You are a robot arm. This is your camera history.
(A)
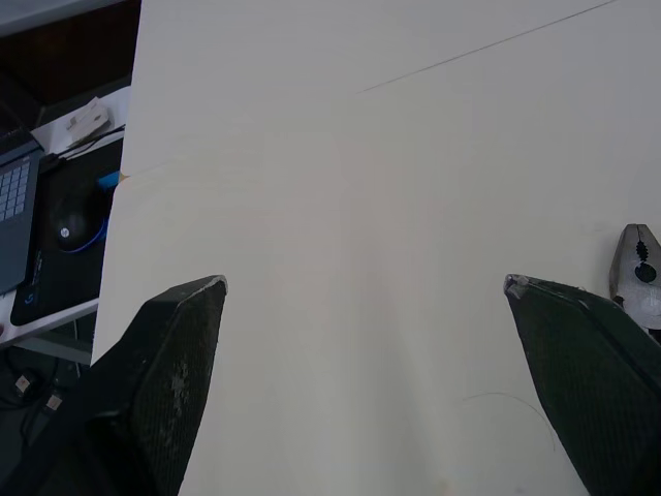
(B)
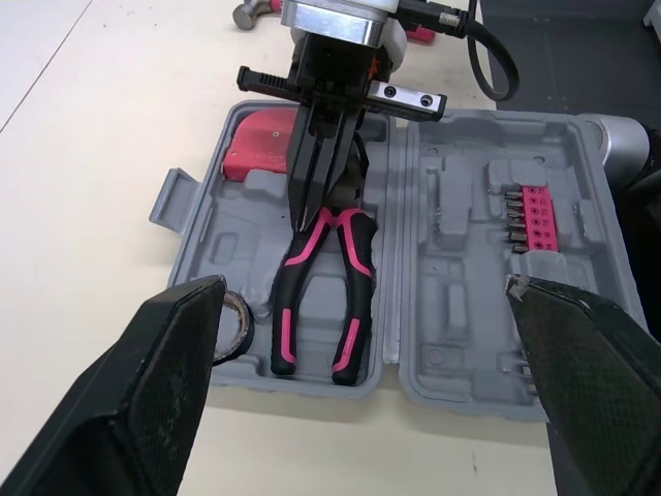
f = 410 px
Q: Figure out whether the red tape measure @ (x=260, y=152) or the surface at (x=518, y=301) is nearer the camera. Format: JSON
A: {"answer": "surface at (x=518, y=301)"}
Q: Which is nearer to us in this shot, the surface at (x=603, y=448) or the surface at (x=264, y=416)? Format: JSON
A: {"answer": "surface at (x=603, y=448)"}
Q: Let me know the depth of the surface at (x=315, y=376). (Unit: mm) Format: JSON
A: {"answer_mm": 212}
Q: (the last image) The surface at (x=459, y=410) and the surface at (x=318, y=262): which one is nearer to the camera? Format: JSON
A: {"answer": "surface at (x=459, y=410)"}
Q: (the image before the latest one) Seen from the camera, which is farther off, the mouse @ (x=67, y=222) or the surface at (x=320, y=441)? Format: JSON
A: {"answer": "mouse @ (x=67, y=222)"}
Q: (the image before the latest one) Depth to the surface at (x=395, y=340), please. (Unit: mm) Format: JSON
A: {"answer_mm": 241}
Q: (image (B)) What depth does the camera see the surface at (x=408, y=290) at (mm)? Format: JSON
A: {"answer_mm": 215}
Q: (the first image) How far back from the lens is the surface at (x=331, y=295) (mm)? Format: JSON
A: {"answer_mm": 268}
